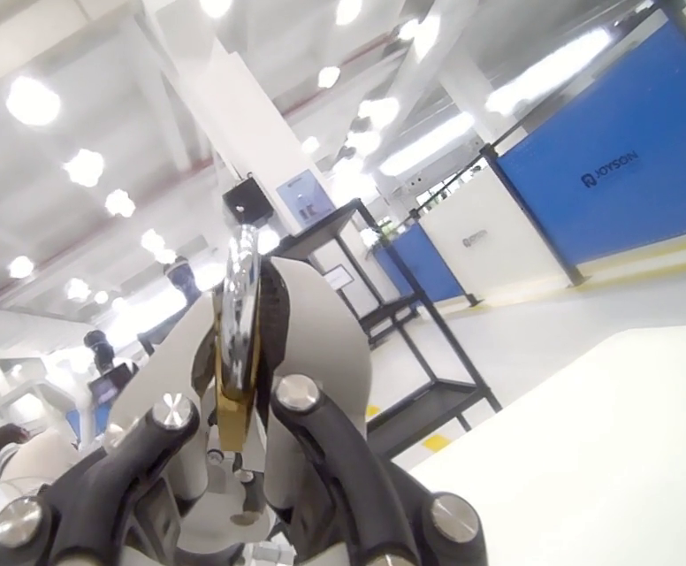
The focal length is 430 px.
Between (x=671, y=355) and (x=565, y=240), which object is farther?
(x=565, y=240)

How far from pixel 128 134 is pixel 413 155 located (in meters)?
3.54

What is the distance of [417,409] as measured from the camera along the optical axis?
138.6 cm

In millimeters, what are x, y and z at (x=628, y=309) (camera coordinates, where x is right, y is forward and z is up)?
(1419, 2406, -134)

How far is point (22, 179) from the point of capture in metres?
3.34

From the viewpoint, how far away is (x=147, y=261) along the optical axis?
5560 millimetres

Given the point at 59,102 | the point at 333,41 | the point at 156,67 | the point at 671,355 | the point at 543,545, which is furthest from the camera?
the point at 333,41

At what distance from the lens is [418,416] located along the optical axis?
53.06 inches

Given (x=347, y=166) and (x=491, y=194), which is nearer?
(x=491, y=194)

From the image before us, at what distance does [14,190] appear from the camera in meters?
3.38

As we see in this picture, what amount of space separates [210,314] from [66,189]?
4.74 metres

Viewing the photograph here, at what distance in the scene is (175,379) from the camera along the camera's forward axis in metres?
0.10

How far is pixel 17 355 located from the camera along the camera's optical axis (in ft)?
15.64

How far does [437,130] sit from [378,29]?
1.50m

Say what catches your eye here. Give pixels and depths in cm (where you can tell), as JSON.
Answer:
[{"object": "padlock", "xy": [231, 386], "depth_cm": 10.2}, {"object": "silver shackle", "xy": [241, 264]}]

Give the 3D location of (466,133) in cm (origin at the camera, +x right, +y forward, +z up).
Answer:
(150.1, 574.4, 186.5)

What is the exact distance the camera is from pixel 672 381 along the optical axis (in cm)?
49.1

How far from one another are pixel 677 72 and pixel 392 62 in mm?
3732
